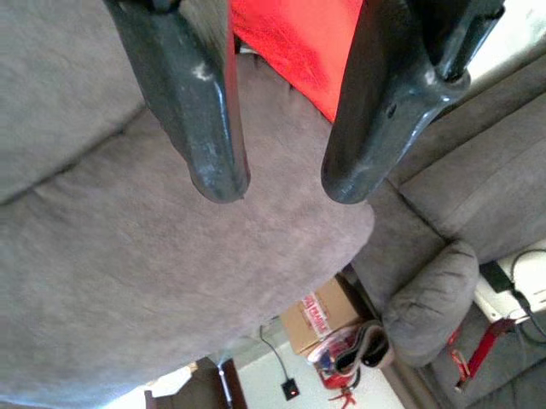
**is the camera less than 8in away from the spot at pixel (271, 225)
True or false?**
False

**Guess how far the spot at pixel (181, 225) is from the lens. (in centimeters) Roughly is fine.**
29cm

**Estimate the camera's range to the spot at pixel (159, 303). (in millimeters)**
310mm

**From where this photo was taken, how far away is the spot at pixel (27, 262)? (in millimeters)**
294mm

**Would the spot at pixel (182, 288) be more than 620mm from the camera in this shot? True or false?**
False

